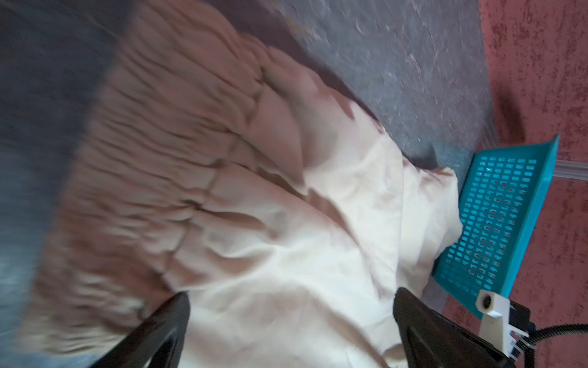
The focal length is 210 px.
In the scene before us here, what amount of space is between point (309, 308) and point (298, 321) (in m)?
0.012

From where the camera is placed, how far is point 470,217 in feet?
1.379

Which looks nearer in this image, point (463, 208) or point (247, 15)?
point (247, 15)

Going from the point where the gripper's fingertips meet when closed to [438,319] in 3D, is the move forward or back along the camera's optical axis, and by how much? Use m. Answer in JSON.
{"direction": "back", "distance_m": 0.021}

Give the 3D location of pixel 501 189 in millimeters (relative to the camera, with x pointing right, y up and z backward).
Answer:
(402, -13, -394)

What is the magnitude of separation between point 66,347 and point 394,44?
12.27 inches

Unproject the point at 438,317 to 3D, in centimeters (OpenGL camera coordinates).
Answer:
(5.3, -4.6, -7.4)

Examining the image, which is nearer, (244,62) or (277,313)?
(244,62)

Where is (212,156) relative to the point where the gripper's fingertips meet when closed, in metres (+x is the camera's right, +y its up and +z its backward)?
(-0.046, 0.065, -0.028)

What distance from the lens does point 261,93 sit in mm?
129

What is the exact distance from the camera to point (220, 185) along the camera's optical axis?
12.3 cm

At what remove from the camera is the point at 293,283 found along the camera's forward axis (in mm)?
151

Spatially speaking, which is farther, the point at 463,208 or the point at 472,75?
the point at 463,208

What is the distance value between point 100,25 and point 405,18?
0.812 ft

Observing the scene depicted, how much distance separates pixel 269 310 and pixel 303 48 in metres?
0.173

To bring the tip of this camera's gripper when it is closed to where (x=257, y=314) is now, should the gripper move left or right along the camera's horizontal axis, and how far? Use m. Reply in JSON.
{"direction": "left", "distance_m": 0.023}

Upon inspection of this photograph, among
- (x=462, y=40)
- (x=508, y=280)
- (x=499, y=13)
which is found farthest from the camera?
(x=508, y=280)

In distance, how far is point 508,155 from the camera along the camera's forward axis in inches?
15.54

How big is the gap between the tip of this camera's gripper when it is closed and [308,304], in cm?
8.0

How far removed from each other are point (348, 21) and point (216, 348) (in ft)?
0.790

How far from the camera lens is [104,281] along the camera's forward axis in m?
0.103

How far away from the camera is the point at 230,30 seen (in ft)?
0.378

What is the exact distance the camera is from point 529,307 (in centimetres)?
53.8

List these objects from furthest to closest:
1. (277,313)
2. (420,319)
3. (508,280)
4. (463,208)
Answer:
(463,208) → (508,280) → (277,313) → (420,319)

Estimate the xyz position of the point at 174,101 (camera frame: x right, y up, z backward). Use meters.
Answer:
(-0.061, 0.040, -0.108)

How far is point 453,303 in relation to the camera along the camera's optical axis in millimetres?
632
